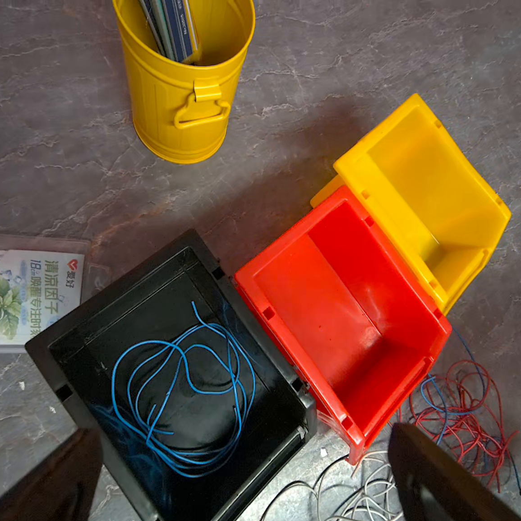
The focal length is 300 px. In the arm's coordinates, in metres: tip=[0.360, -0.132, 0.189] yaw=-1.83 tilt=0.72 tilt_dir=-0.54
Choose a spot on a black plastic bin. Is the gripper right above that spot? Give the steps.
Black plastic bin: at (277, 374)
Spot straight below the gripper: (197, 377)
Error right in the picture ≈ 0.049 m
Error up in the picture ≈ 0.007 m
Picture right, in the arm's axes = (cos(yaw), sin(yaw)) = (cos(-1.83), sin(-1.83)) = (-0.256, -0.967)
Picture up, in the arm's axes = (-sin(yaw), cos(yaw)) = (0.967, -0.256)
Move = error right × picture right + error up × picture up = 0.049 × (-0.256, -0.967) + 0.007 × (0.967, -0.256) = (-0.006, -0.049) m
New position = tip + move = (0.360, -0.132) + (-0.006, -0.049) = (0.354, -0.181) m
Distance to move = √((-0.006)² + (-0.049)²) = 0.049 m
Lined up (within 0.02 m)? 0.049 ≥ 0.02, so no
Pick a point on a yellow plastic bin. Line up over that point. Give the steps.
Yellow plastic bin: at (425, 188)
Spot straight below the gripper: (197, 377)
Error right in the picture ≈ 0.232 m
Error up in the picture ≈ 0.175 m
Picture right, in the arm's axes = (cos(yaw), sin(yaw)) = (cos(-1.83), sin(-1.83)) = (-0.256, -0.967)
Picture up, in the arm's axes = (-sin(yaw), cos(yaw)) = (0.967, -0.256)
Move = error right × picture right + error up × picture up = 0.232 × (-0.256, -0.967) + 0.175 × (0.967, -0.256) = (0.110, -0.269) m
New position = tip + move = (0.360, -0.132) + (0.110, -0.269) = (0.470, -0.401) m
Distance to move = √(0.110² + (-0.269)²) = 0.291 m
Lined up already (within 0.02 m)? 0.291 ≥ 0.02, so no
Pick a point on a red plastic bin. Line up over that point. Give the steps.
Red plastic bin: at (330, 300)
Spot straight below the gripper: (197, 377)
Error right in the picture ≈ 0.132 m
Error up in the picture ≈ 0.065 m
Picture right, in the arm's axes = (cos(yaw), sin(yaw)) = (cos(-1.83), sin(-1.83)) = (-0.256, -0.967)
Picture up, in the arm's axes = (-sin(yaw), cos(yaw)) = (0.967, -0.256)
Move = error right × picture right + error up × picture up = 0.132 × (-0.256, -0.967) + 0.065 × (0.967, -0.256) = (0.029, -0.144) m
New position = tip + move = (0.360, -0.132) + (0.029, -0.144) = (0.389, -0.276) m
Distance to move = √(0.029² + (-0.144)²) = 0.147 m
Lined up already (within 0.02 m)? 0.147 ≥ 0.02, so no
